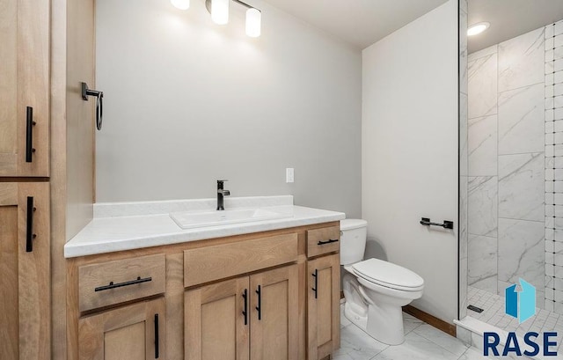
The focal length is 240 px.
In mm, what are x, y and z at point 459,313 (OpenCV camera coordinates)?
(1253, 941, 1704)

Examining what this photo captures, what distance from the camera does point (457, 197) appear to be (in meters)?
1.72

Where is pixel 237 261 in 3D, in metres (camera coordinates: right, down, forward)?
(-0.20, 0.36, 1.08)

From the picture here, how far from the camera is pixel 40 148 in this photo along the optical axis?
77 centimetres

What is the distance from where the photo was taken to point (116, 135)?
1306 mm

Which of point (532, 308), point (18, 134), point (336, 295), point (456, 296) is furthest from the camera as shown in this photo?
point (532, 308)

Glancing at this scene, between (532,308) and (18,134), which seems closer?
(18,134)

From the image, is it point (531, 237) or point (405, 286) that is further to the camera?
point (531, 237)

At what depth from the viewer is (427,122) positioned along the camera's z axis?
6.22ft

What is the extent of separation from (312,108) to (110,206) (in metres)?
1.58

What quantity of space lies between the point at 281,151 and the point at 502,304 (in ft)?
7.62

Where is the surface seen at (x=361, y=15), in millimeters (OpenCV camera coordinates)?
(625, -1290, 1900)

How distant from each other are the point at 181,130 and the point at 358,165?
1.64 metres

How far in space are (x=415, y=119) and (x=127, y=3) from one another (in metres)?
2.09

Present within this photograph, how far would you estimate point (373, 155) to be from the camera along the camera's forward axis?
90.7 inches

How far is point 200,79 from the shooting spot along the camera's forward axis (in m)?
1.54

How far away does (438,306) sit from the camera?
1819mm

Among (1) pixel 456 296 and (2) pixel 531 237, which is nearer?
(1) pixel 456 296

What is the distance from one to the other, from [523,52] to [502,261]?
1.91 m

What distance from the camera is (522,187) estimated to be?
2164 millimetres

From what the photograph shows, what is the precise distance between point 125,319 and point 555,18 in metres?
3.44

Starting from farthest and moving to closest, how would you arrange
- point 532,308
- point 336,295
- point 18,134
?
point 532,308
point 336,295
point 18,134

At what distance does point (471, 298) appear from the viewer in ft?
7.25
